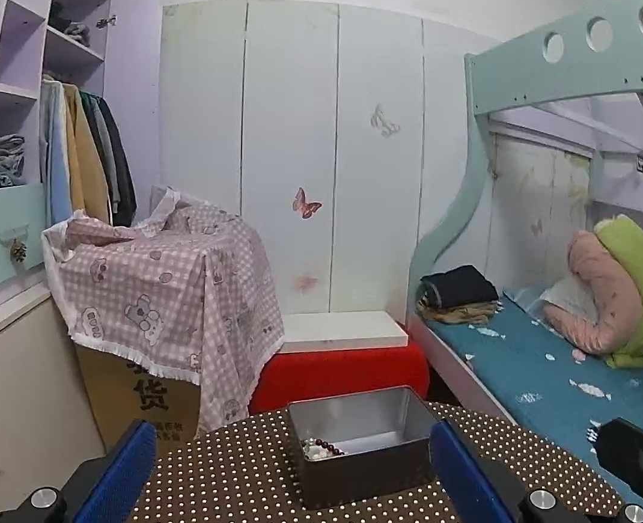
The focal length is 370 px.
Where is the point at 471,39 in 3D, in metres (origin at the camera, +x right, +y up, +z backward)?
(0.761, 1.149, -1.539)

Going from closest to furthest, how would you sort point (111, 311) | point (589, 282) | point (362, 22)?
1. point (111, 311)
2. point (589, 282)
3. point (362, 22)

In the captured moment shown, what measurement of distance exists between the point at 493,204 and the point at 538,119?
0.554 metres

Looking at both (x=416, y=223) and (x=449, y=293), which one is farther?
(x=416, y=223)

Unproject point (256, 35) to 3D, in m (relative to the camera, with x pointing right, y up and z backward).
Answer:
(-0.263, 1.019, -1.425)

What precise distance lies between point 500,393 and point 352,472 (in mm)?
910

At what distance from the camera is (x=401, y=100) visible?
1.578 meters

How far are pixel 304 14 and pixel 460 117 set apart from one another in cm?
86.0

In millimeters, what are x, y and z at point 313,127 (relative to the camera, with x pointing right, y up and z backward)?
(-25, 586, -1557)

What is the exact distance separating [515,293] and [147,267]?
5.678 feet

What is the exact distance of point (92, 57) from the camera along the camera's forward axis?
1167mm

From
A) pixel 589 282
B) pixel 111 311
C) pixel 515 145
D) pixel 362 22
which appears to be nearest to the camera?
pixel 111 311

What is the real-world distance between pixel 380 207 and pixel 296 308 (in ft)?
1.978

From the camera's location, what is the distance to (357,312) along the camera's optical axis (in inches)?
68.13

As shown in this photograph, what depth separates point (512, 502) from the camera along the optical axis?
2.57 inches

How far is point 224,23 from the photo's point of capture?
138.8cm

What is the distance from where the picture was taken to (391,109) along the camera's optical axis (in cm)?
158.2

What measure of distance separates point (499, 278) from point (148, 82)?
191.5 centimetres

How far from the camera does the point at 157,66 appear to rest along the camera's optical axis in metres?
1.332

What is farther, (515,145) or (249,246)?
(515,145)

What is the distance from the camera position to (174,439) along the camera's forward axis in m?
0.961

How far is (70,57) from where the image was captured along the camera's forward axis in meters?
1.071

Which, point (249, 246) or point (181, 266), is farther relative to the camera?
point (249, 246)
